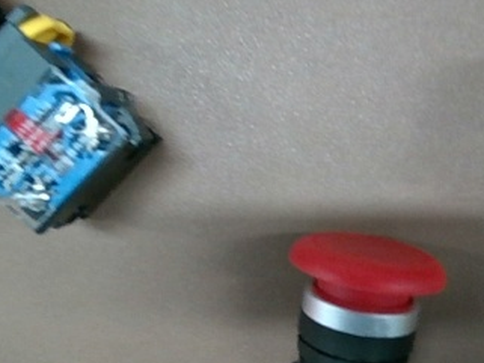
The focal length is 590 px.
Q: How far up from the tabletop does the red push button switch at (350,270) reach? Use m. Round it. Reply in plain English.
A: I'd say 0.03 meters.
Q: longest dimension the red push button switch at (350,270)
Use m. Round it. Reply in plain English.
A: close to 0.04 meters
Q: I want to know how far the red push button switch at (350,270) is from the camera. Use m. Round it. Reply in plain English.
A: The camera is 0.13 meters from the red push button switch at (350,270).
